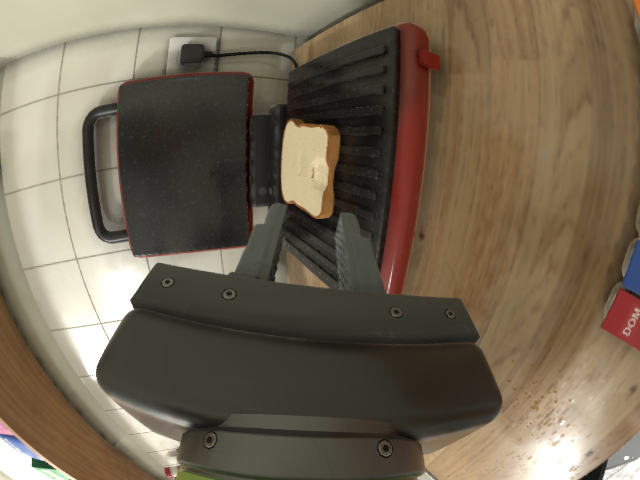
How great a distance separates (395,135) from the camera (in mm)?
184

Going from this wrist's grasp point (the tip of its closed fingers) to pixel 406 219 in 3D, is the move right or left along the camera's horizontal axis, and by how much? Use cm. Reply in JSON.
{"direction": "right", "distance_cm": 7.9}

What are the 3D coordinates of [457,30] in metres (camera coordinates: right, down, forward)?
(0.121, -0.185, 0.144)

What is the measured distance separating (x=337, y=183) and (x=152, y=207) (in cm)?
28.5

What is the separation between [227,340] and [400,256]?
0.623 ft

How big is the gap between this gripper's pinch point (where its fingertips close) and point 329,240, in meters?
0.12

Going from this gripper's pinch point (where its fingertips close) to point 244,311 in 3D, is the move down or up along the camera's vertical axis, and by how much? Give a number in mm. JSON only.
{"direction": "down", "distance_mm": 32}

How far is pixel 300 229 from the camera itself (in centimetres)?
33.5

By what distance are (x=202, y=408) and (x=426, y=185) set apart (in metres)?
0.24

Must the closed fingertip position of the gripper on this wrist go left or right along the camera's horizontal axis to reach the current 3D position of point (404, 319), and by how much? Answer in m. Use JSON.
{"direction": "right", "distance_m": 0.031}

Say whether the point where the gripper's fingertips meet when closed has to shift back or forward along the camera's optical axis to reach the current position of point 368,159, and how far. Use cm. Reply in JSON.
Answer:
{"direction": "forward", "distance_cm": 4.3}

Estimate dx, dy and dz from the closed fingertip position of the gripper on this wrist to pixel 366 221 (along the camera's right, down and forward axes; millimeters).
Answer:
(47, -5, 59)

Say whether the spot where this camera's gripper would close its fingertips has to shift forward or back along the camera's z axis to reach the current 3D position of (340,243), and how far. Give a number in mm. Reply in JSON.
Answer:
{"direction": "back", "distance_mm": 23}

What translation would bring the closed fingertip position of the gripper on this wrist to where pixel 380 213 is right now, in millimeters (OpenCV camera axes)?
(56, -10, 43)

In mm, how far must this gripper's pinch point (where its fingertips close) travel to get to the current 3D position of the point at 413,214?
97

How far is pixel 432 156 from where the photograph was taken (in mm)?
208

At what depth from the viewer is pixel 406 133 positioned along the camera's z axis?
180 millimetres

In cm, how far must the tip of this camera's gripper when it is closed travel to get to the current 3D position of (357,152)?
9.0

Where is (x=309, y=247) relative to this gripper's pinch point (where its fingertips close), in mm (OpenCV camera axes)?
(-8, 22, 157)

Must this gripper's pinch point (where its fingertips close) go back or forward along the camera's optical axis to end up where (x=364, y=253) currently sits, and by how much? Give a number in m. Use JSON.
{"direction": "back", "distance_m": 0.042}
